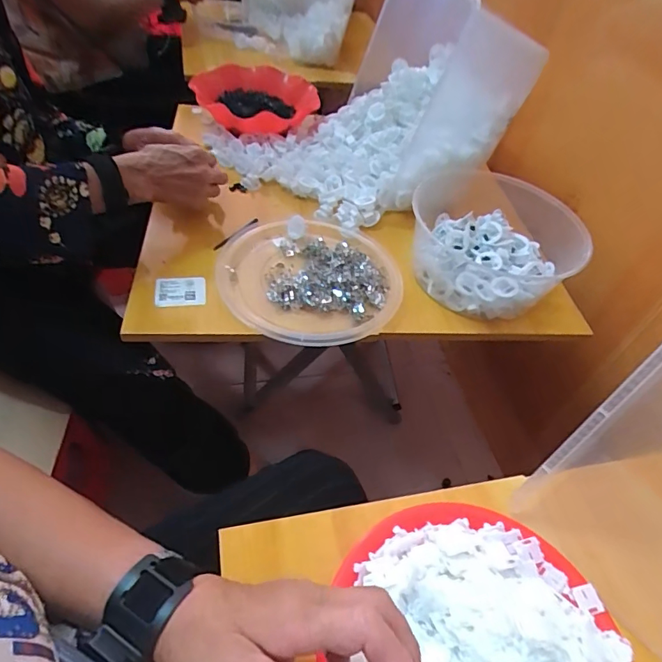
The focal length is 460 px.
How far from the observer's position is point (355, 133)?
2.882 ft

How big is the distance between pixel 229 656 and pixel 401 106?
2.820 feet

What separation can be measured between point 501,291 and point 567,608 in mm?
344

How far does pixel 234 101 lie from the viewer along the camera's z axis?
2.960 feet

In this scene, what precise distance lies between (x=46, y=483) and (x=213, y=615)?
0.174 m

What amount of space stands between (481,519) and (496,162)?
0.812 m

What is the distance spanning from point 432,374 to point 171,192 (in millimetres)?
821

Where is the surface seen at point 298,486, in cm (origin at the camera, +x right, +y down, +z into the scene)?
(-3.3, 15.7, 46.4)

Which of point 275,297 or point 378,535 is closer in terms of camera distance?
point 378,535

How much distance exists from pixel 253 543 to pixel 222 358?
96.2 centimetres

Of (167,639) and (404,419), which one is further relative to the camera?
(404,419)

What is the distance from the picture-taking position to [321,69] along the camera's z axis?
128.5 cm

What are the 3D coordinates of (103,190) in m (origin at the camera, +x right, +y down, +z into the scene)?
(-0.251, -0.155, 0.507)

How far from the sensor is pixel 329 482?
46.9 cm

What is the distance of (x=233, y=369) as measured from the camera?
134.1cm

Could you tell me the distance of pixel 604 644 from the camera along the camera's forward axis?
0.342 m

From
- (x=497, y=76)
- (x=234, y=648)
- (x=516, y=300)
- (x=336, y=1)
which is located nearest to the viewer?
(x=234, y=648)

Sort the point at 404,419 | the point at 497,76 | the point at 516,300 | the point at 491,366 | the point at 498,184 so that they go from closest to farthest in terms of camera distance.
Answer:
the point at 516,300
the point at 497,76
the point at 498,184
the point at 491,366
the point at 404,419

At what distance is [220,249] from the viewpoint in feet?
2.079

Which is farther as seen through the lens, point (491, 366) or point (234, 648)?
point (491, 366)

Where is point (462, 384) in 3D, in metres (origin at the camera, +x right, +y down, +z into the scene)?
(0.340, 0.140, 1.189)

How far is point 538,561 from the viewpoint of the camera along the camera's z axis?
389 mm

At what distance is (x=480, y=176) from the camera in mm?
709
